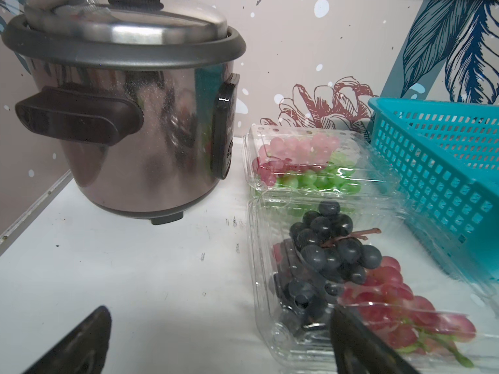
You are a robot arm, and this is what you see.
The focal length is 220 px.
TCP correction for the lid at x=125, y=21: left: 6.1 cm / up: 11.6 cm
forward reach from fingertips to the container at x=468, y=298: 8.7 cm
the lid at x=125, y=21 camera range: 14.4 cm
side shift to align with the teal basket at x=475, y=198: right: 23.1 cm
the teal basket at x=475, y=198 ahead of fingertips along the gripper's axis: 11.1 cm
the container at x=468, y=298 left/right of gripper: right
